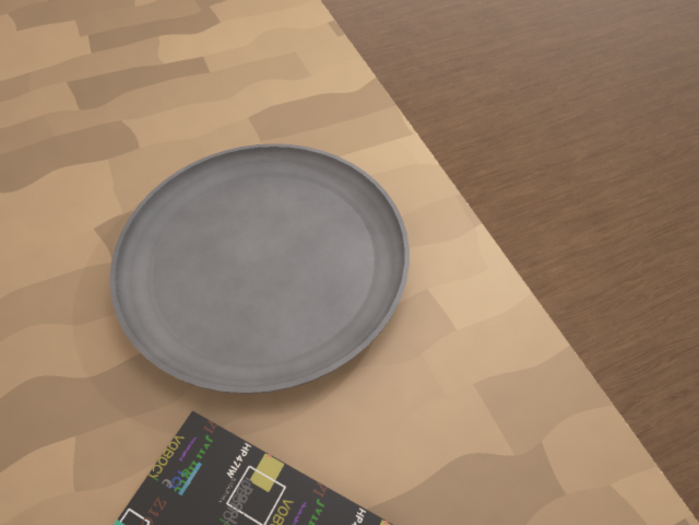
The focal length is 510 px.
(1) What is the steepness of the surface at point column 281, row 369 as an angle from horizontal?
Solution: Approximately 18°.
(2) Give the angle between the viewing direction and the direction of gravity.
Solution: Approximately 33°.
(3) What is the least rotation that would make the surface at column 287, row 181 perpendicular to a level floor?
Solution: Approximately 87°.
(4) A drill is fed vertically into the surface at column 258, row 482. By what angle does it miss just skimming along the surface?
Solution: Approximately 90°.
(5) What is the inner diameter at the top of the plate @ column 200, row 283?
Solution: Approximately 26.5 cm.
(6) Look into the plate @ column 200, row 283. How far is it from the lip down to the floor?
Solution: Approximately 1.8 cm.
